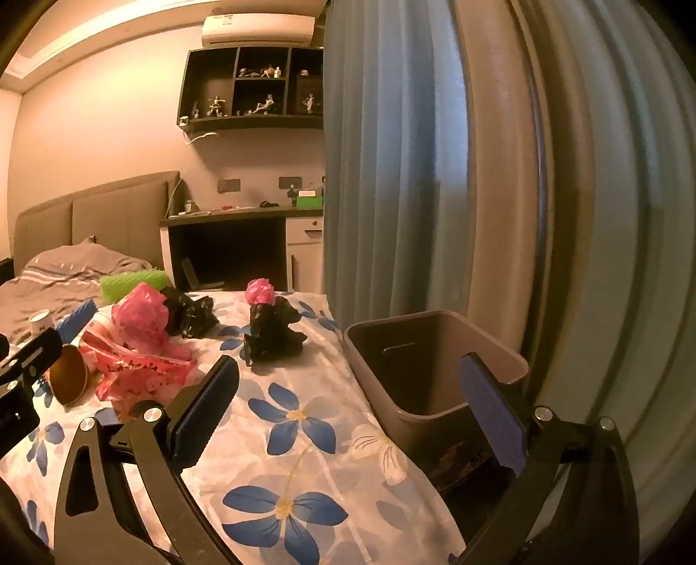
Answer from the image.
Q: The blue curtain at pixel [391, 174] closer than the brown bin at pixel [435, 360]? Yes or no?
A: No.
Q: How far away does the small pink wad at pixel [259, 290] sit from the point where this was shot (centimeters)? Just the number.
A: 48.7
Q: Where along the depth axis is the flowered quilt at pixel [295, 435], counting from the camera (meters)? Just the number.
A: 0.243
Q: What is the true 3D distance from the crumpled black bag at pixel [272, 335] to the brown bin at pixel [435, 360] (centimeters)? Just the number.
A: 35.5
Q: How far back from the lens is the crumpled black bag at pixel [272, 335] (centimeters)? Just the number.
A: 33.9
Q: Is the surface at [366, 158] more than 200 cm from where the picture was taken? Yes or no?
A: No.
